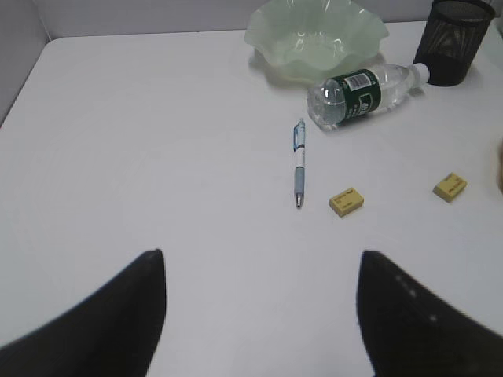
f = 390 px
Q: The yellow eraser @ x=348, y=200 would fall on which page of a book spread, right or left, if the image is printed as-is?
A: right
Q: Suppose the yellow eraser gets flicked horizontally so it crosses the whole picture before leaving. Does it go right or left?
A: left
